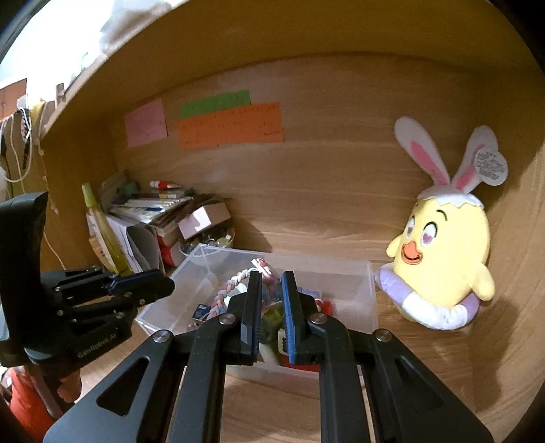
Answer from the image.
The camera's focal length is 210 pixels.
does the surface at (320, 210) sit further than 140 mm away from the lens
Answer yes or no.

Yes.

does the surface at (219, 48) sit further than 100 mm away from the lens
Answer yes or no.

Yes.

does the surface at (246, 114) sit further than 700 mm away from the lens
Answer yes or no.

No.

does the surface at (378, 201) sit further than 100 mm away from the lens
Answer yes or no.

Yes.

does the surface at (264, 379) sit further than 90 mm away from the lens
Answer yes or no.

Yes.

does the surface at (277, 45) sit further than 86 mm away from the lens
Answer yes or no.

Yes.

